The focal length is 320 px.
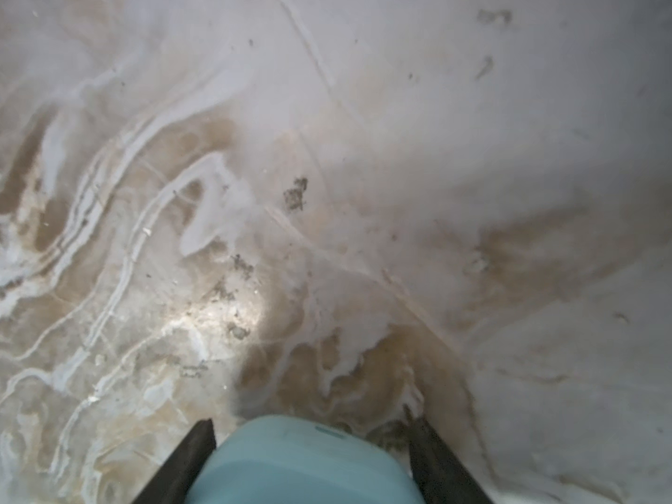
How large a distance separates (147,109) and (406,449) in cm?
12.1

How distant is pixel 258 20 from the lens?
78 mm

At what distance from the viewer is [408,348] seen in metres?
0.09

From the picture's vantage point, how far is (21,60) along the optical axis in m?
0.08

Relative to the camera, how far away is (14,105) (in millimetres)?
87

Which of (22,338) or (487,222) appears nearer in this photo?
(487,222)

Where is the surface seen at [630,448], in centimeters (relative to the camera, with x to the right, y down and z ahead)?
(8.1, 5.1, 9.2)

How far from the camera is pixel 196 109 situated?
83 mm

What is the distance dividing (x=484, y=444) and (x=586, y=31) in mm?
101

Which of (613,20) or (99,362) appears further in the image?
(99,362)

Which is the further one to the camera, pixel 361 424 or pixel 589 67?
pixel 361 424

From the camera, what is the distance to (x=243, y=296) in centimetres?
9.3

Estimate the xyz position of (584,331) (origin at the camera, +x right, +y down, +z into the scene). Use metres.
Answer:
(0.064, 0.020, 0.087)

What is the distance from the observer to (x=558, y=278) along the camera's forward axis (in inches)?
3.32

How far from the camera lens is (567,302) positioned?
0.09 meters

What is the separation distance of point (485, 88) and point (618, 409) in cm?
8.7

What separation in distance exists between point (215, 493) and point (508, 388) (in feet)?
0.26

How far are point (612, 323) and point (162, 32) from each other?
13.6 centimetres

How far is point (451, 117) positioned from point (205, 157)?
6.5 cm

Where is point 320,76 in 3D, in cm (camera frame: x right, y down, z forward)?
(-0.4, -4.1, 7.9)

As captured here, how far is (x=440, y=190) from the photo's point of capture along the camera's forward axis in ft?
0.27
